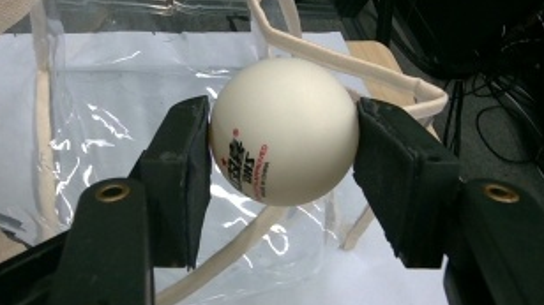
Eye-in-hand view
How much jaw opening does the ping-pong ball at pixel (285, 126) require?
35 millimetres.
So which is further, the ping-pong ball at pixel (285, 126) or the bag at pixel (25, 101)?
The bag.
